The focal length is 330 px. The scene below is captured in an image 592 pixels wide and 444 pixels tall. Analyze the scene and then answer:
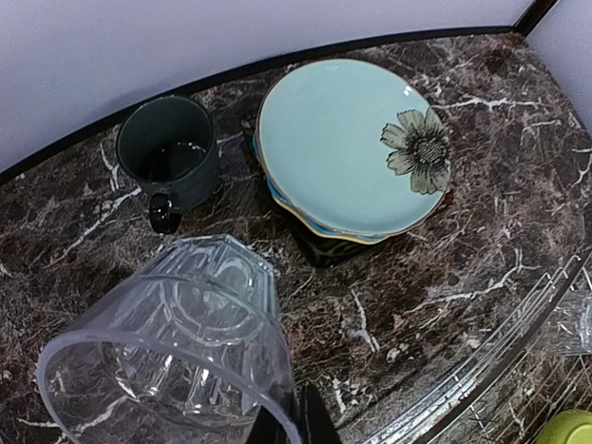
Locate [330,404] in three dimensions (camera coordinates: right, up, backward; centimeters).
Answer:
(3.6, -18.3, -29.3)

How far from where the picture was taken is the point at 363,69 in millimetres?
326

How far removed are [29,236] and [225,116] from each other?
0.282 metres

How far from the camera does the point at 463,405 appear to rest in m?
0.303

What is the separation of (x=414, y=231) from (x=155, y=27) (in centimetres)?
36.7

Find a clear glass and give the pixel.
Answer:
(180, 348)

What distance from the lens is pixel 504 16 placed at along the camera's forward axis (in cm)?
50.7

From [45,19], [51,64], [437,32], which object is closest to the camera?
[45,19]

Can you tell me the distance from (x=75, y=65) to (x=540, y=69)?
2.580 ft

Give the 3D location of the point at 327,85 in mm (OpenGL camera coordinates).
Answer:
(33, 142, -319)

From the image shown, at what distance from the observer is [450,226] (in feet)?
1.186

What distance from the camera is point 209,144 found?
0.853ft

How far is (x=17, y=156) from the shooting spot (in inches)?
12.83

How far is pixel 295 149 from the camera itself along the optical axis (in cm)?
29.2

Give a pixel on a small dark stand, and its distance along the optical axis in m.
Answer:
(322, 248), 0.317 m

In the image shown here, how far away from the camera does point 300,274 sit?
32.6 cm

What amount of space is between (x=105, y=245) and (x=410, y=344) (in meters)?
0.343

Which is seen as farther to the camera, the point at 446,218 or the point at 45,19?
the point at 446,218

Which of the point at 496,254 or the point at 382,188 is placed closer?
the point at 382,188
